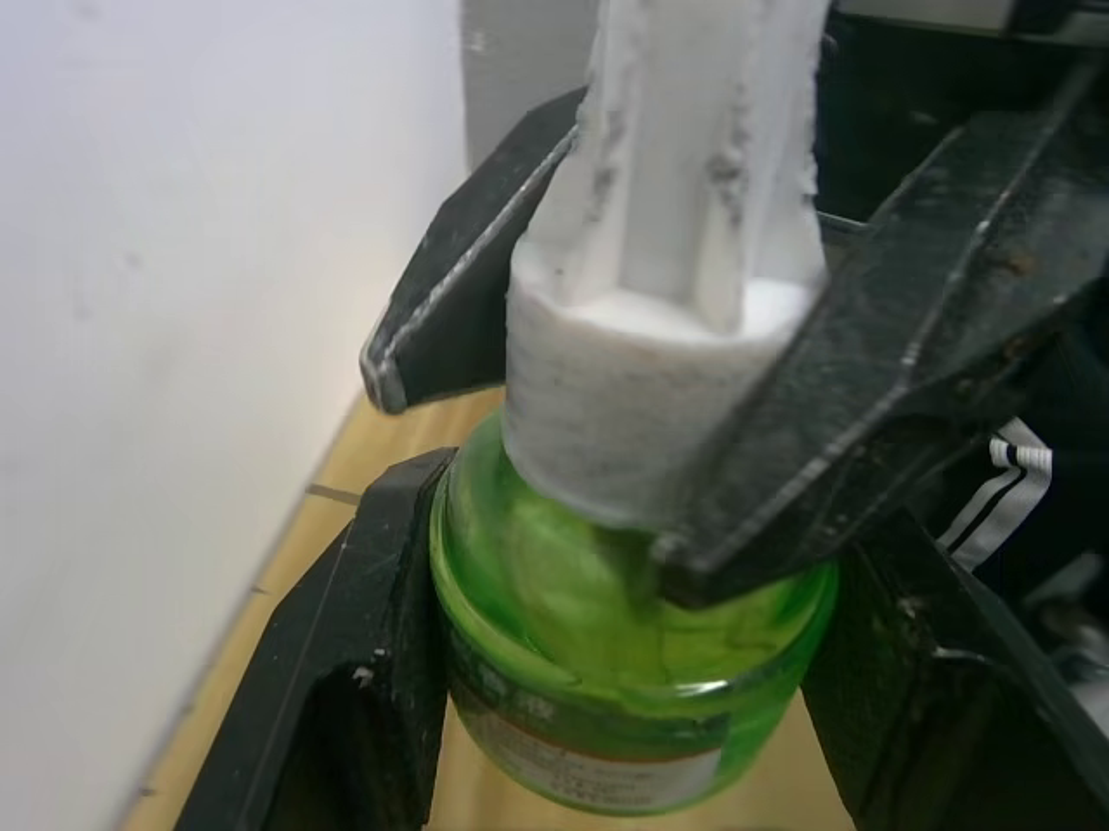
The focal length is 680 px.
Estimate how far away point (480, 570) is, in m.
0.062
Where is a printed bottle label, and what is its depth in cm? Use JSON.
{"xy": [596, 762], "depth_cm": 6.3}
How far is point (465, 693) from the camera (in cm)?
6.8
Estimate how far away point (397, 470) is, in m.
0.073
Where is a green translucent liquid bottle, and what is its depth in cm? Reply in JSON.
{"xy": [607, 677], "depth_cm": 5.8}
